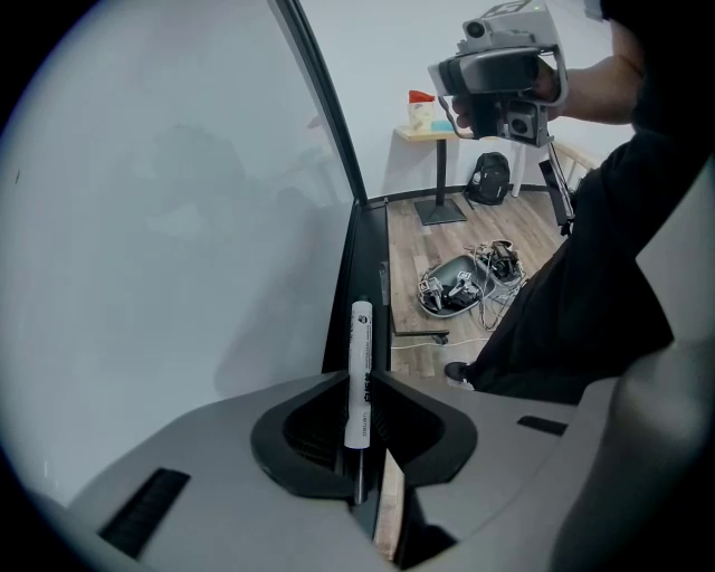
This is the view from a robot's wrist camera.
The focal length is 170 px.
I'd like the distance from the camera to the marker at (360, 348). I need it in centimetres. 11.2 centimeters
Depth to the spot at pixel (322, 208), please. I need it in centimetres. 14.0 centimeters
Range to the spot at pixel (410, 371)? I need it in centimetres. 67.7 centimeters
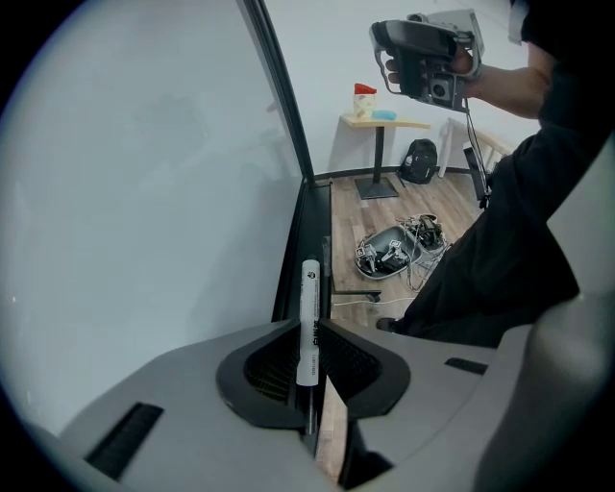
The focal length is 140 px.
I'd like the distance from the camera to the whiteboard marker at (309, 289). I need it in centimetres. 11.5 centimeters
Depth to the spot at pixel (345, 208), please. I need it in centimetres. 126.4 centimeters
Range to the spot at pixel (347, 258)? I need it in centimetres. 93.0 centimeters
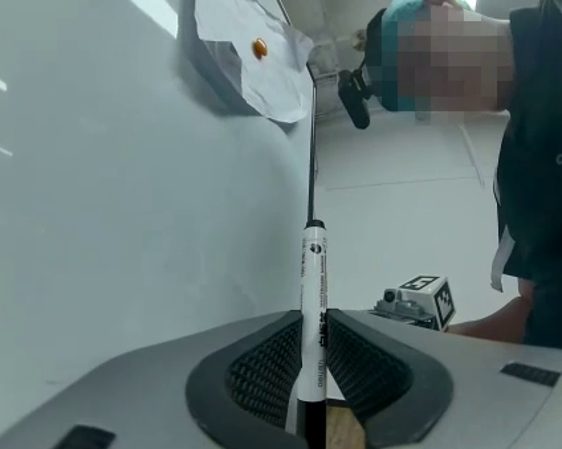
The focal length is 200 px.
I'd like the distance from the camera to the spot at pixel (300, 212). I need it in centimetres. 34.6 centimeters
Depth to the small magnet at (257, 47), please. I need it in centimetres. 22.4 centimeters
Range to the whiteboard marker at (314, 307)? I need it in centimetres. 11.3 centimeters
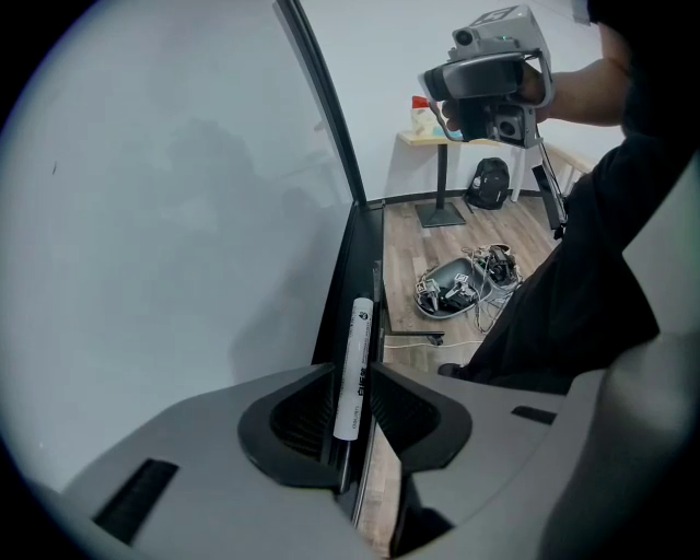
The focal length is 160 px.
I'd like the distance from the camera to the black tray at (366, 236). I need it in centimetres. 19.3 centimeters
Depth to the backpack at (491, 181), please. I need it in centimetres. 103.4 centimeters
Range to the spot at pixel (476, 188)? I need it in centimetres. 117.6 centimeters
